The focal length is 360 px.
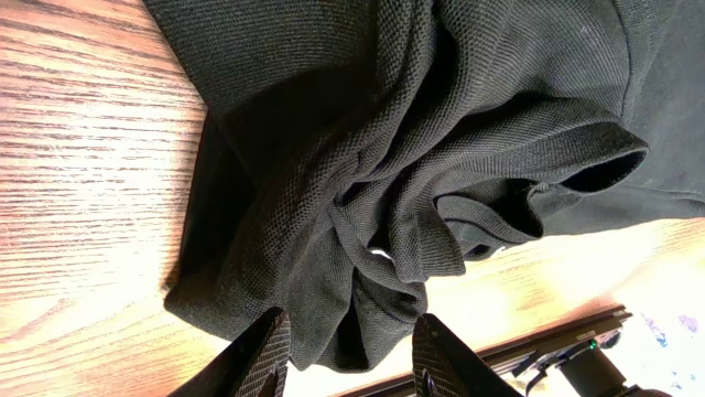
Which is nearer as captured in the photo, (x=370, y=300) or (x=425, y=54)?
(x=425, y=54)

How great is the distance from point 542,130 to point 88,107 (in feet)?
0.48

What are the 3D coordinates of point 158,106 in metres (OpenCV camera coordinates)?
(-0.056, -0.026, 0.101)

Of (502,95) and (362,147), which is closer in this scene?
(362,147)

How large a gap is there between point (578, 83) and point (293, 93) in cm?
11.1

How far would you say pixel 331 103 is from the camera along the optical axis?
110 mm

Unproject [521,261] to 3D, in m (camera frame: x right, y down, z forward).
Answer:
(0.133, 0.049, 0.282)

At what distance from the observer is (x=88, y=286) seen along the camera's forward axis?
0.14 m

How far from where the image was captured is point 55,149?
0.323 ft

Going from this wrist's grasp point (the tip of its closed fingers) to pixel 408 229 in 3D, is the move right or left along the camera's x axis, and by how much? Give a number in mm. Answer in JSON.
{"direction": "right", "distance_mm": 23}

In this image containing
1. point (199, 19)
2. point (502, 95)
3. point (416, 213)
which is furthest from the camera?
point (416, 213)

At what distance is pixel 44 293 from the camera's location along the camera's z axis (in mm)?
130

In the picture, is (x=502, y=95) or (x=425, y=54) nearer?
(x=425, y=54)

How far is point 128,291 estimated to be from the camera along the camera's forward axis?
14.5 cm

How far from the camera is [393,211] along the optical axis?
0.14 metres

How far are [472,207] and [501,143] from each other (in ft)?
0.16

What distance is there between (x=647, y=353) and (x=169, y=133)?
1160 millimetres

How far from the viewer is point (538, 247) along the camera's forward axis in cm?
27.5

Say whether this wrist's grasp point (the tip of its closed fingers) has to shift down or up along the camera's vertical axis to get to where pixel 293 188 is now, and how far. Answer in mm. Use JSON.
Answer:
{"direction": "up", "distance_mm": 37}

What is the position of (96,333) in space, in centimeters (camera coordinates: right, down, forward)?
(-11.2, 5.9, 15.5)

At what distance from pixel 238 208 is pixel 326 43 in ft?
0.23

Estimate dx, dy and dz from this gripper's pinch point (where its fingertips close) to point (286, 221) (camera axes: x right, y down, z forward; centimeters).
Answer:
(-1.9, -2.7, 1.5)

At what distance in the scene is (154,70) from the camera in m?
0.10

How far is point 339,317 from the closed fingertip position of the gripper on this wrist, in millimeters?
86

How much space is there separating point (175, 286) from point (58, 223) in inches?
2.01

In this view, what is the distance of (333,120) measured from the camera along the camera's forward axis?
111 millimetres

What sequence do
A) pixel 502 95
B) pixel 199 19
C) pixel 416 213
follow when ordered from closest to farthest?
pixel 199 19 < pixel 502 95 < pixel 416 213
